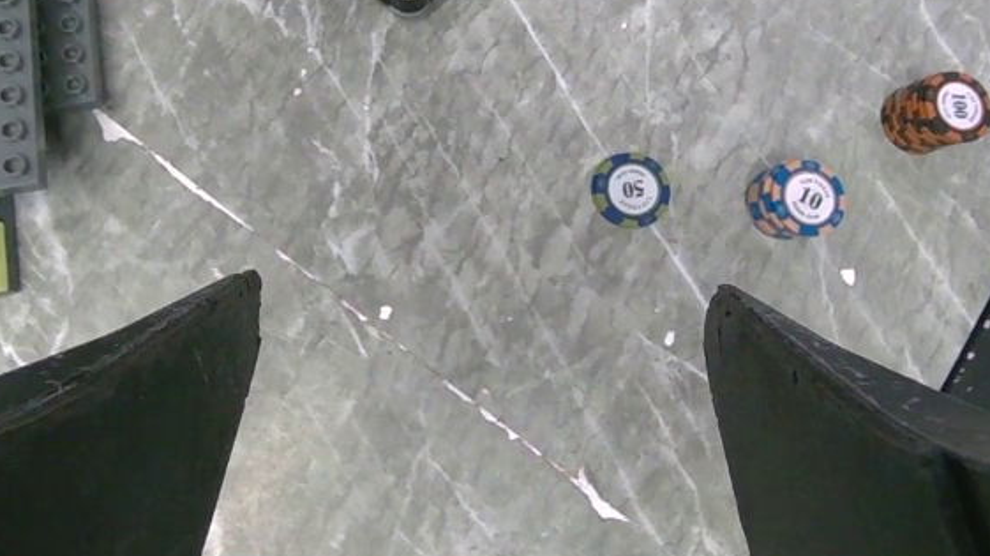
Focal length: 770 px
Before I do anything, I need to know how wide the poker chip @ <630, 184> is. Measure in cm. Just the number.
4
